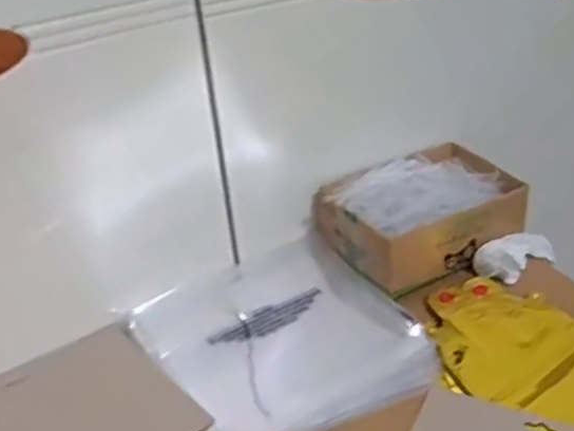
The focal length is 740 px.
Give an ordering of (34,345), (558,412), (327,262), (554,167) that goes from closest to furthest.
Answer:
(558,412) < (34,345) < (327,262) < (554,167)

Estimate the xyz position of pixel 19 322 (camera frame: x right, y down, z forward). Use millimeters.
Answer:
(-229, 95, 707)

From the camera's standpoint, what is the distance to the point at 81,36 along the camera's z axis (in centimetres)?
64.9

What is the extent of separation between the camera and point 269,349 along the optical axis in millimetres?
850

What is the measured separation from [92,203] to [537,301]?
42.0cm

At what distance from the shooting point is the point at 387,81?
126.2cm

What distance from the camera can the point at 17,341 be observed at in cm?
70.8

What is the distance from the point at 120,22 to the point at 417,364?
1.252 ft

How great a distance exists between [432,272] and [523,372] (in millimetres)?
130

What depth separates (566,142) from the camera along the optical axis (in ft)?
3.864

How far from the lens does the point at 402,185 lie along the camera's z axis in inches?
28.94

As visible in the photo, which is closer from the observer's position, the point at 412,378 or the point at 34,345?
the point at 412,378

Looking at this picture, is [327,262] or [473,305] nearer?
[473,305]

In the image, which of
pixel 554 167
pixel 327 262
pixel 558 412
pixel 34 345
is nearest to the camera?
pixel 558 412

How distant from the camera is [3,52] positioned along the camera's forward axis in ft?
1.814

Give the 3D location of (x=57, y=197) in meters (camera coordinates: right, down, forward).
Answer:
(-0.194, -0.016, 0.697)

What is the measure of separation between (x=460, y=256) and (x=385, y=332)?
0.422 feet

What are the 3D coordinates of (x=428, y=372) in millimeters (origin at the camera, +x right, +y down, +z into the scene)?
(124, 135, 628)

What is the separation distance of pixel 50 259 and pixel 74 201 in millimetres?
58

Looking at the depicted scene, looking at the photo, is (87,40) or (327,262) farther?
(327,262)

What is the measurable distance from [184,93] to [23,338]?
0.855 feet

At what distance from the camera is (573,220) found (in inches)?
51.76

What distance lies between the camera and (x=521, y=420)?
0.575 metres
